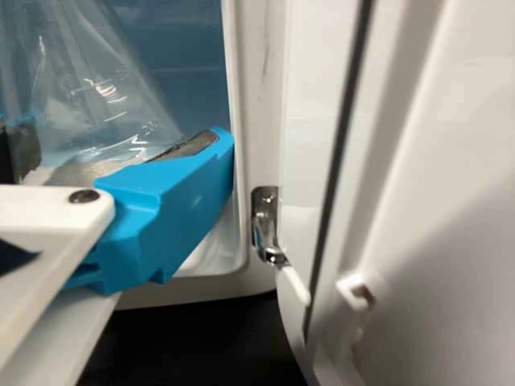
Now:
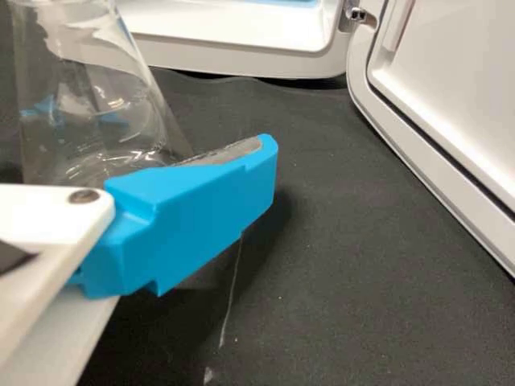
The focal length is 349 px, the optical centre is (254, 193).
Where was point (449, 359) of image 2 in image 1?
out of view
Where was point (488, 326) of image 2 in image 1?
out of view
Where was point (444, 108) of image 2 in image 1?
out of view
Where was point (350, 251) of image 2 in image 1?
out of view
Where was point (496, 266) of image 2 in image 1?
out of view
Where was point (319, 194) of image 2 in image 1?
out of view
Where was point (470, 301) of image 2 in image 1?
out of view
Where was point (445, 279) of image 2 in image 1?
out of view
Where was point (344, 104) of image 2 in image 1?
[286, 351]
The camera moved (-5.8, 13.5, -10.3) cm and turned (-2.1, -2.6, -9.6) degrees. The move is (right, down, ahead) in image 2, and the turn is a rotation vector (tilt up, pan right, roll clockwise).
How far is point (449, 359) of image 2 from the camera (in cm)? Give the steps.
In image 1: out of view, so can't triangulate
Depth by eye ≈ 13.6 cm
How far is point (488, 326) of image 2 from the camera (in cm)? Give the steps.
In image 1: out of view, so can't triangulate
Depth by eye ≈ 14.7 cm
